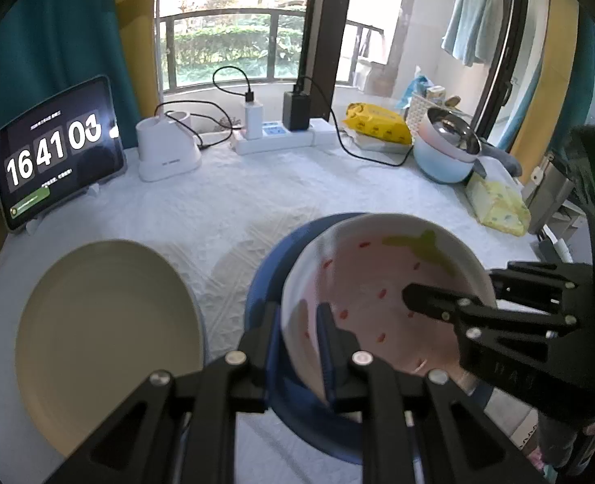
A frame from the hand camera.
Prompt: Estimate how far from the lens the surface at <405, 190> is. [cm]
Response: 36.0 centimetres.

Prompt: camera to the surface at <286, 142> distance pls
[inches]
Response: Close to 15.7 inches.

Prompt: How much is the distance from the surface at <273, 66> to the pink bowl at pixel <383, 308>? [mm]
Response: The distance is about 2029 millimetres.

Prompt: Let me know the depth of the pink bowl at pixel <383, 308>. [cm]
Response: About 15.9 centimetres.

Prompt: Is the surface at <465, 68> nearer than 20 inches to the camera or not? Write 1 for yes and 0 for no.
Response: 0

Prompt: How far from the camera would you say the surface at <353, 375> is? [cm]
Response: That's 7.3 centimetres.

